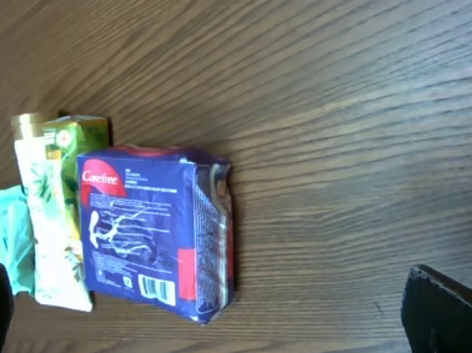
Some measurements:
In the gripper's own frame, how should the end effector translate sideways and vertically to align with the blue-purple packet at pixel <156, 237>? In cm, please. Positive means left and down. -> [3.6, 11.6]
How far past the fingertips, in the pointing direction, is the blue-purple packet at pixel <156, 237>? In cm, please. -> 16.5
